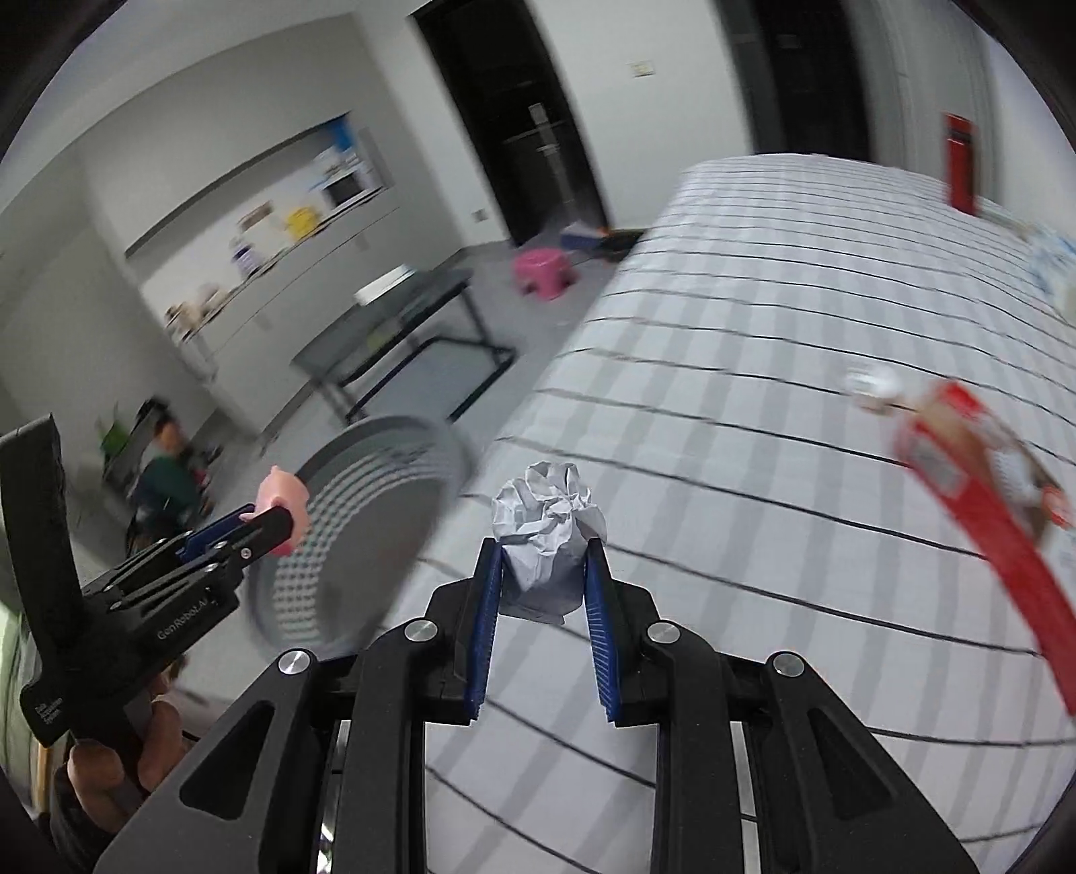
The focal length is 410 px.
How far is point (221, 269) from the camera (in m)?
1.74
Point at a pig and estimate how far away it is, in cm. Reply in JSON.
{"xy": [283, 495], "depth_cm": 19.0}
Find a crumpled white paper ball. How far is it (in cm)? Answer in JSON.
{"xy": [549, 532], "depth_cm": 11.2}
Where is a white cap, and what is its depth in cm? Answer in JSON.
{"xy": [875, 387], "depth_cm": 19.7}
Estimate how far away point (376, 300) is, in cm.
162.3
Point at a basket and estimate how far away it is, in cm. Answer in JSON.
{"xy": [377, 511], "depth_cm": 45.7}
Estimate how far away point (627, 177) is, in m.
1.91
